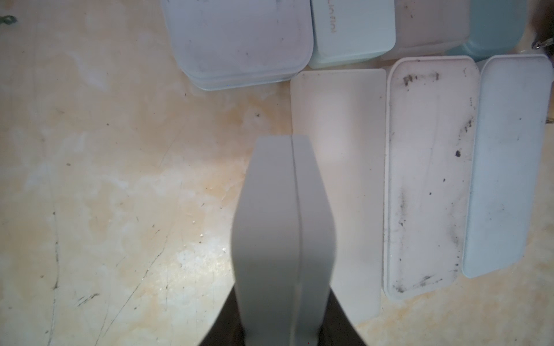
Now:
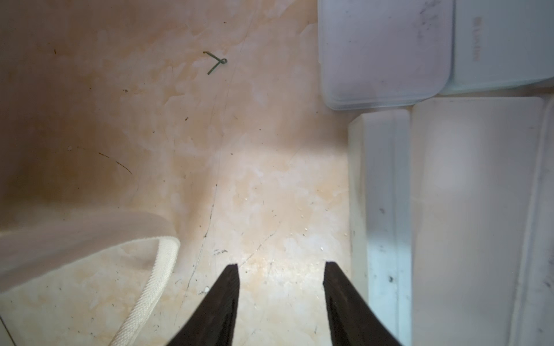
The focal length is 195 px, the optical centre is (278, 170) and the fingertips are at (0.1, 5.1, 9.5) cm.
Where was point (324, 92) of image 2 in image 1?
[181, 68]
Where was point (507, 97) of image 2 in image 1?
[362, 69]
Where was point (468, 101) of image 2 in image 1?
[332, 74]
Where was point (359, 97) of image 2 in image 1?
[224, 73]
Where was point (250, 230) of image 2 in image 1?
[127, 257]
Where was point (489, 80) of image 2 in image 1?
[347, 52]
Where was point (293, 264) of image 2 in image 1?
[195, 278]
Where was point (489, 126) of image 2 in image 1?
[351, 97]
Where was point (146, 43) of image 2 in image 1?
out of view
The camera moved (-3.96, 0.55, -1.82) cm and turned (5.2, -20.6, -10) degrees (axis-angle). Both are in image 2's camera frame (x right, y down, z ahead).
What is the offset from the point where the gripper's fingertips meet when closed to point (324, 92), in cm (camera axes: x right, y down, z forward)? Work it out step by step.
In image 1: (181, 68)
Lens distortion: small
Corrected for the turn = (181, 68) rotated by (-5.2, 20.6, 10) degrees = (275, 90)
Shift in x = 275 - 324 = -49 px
Pixels from centre = 275 - 278 = -3 px
Depth = (focal length * move right - pixels from centre * move ahead) / shift = (195 * (-3.96) - (-3) * (-1.82)) / (-49) = (-772.2 - 5.46) / (-49) = -777.66 / (-49) = 15.9 cm
Right of the camera: about 3.8 cm
Down from the camera: about -5.9 cm
From the fingertips = (right, down, depth) - fingertips = (3.8, -5.9, 15.9) - (0.1, 5.1, 9.5) = (3.7, -11.0, 6.4) cm
Would the fingertips close on that exact spot? no
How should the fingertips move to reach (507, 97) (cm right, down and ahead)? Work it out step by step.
In image 1: (362, 69)
Lens distortion: small, but non-square pixels can throw off triangulation
Estimated depth: about 13.4 cm
Right of the camera: about 15.8 cm
Down from the camera: about -4.7 cm
From the fingertips = (right, down, depth) - fingertips = (15.8, -4.7, 13.4) - (0.1, 5.1, 9.5) = (15.7, -9.8, 3.9) cm
Would the fingertips close on that exact spot? no
